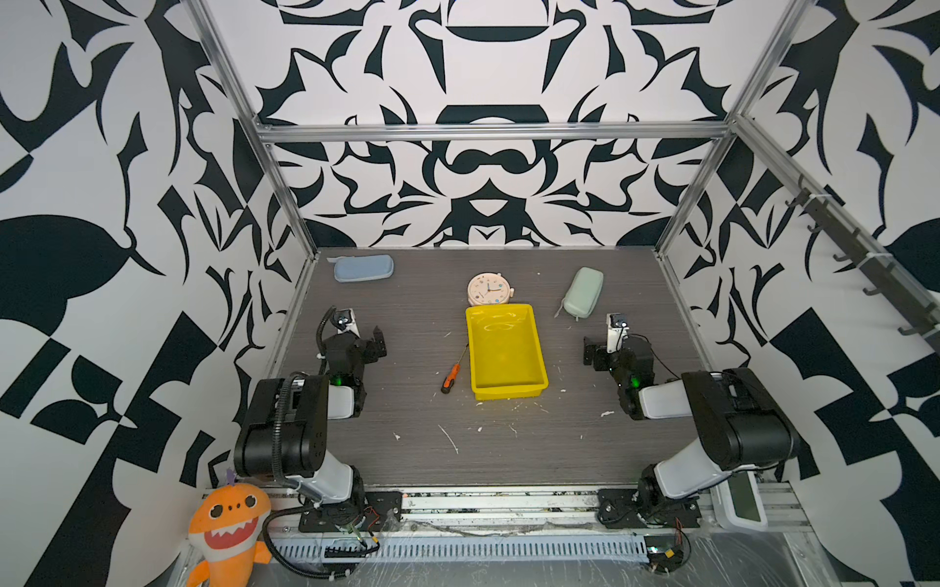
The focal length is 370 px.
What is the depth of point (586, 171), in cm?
107.0
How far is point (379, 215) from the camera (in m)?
1.182
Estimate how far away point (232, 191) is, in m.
0.889
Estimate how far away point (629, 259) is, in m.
1.234
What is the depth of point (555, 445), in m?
0.852
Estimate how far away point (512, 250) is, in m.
1.260
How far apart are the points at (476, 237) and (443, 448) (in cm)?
67.5
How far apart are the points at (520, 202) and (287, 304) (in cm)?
79.1
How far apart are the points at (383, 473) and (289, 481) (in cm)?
33.0
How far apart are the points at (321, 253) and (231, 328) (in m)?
0.423
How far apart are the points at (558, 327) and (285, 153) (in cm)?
89.2
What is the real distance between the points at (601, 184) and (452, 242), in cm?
50.6
